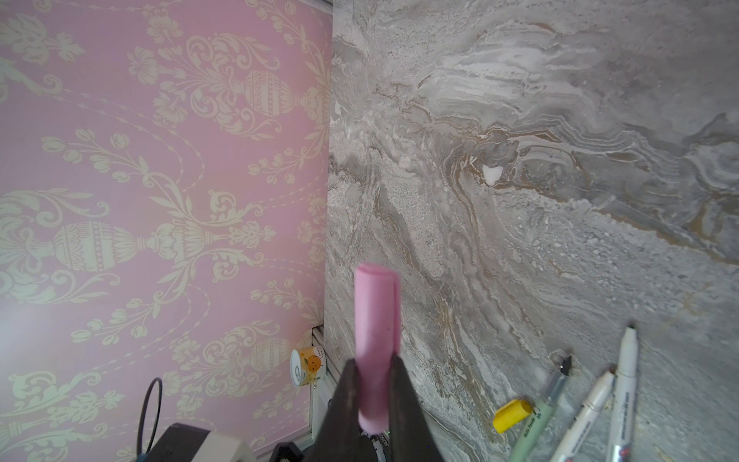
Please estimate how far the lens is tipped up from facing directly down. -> approximately 57 degrees
